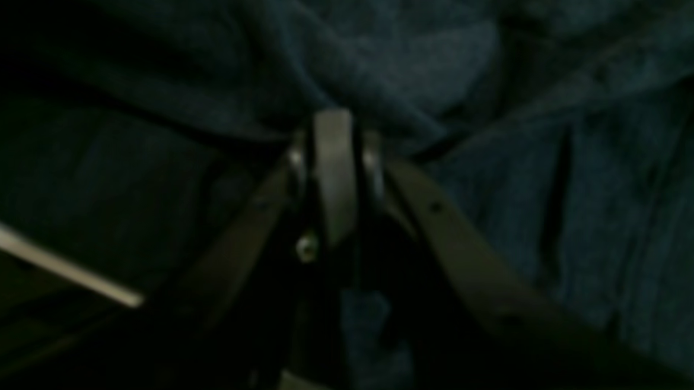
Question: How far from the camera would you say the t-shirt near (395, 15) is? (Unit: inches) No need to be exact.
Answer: 5

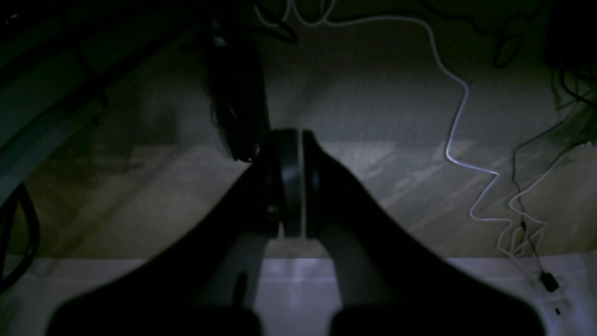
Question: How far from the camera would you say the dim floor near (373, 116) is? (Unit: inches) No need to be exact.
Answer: 26

